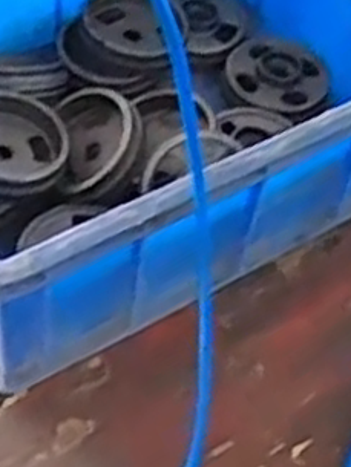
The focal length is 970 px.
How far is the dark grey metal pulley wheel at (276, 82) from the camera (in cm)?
82.1
